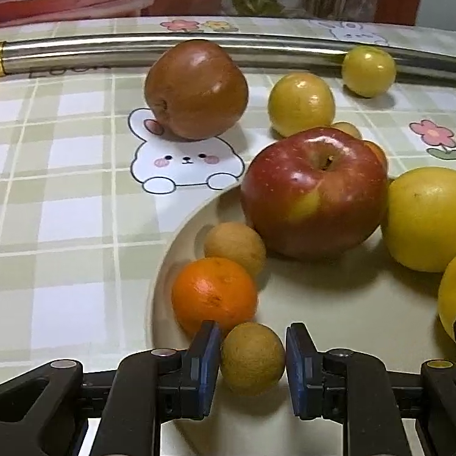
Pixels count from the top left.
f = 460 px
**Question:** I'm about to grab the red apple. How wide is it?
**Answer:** approx. 67mm

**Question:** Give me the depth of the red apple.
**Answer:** approx. 192mm

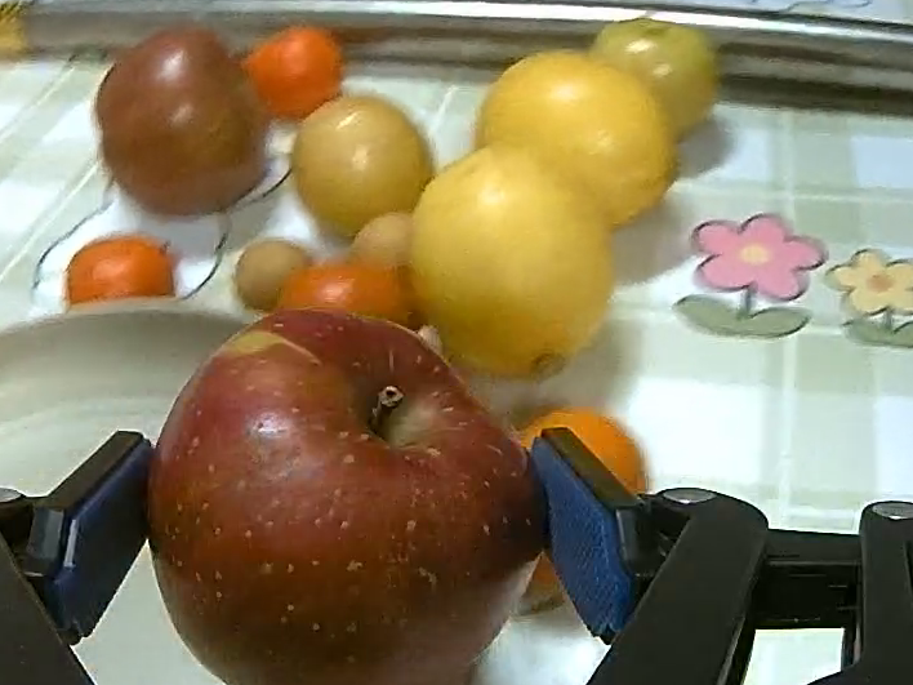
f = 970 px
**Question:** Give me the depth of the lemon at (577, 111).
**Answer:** approx. 273mm

